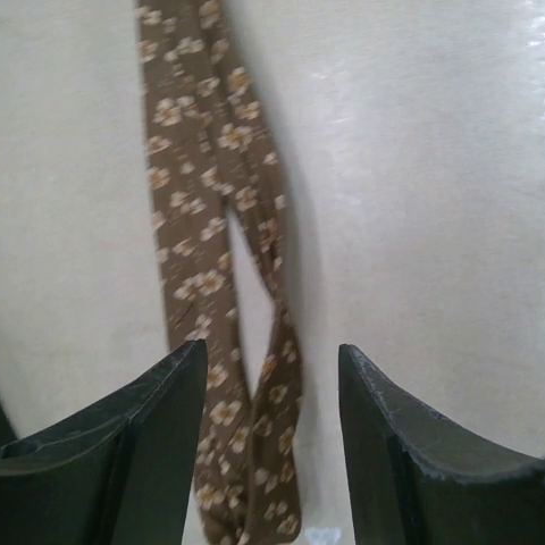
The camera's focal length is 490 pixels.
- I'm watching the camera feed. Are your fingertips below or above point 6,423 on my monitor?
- above
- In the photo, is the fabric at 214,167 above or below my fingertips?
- above
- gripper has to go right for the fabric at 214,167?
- no
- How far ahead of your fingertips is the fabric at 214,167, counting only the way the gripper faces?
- 0.110 m
